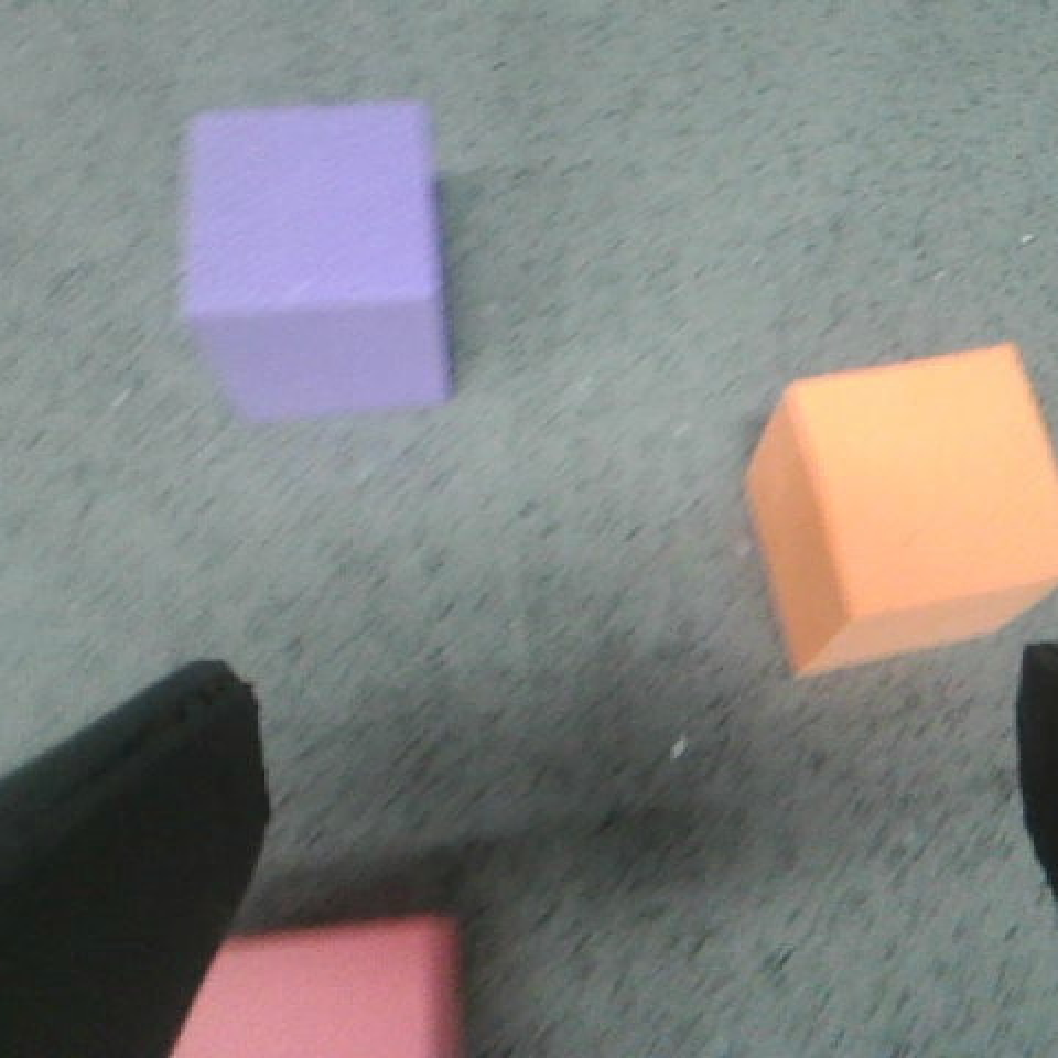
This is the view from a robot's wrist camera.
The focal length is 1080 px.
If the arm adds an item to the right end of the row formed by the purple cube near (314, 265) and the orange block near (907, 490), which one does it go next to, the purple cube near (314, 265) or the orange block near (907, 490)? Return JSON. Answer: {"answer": "the orange block"}
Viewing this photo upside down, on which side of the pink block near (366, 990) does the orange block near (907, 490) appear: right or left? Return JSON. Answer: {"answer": "left"}
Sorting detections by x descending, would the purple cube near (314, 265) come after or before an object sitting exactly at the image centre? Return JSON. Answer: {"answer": "after"}
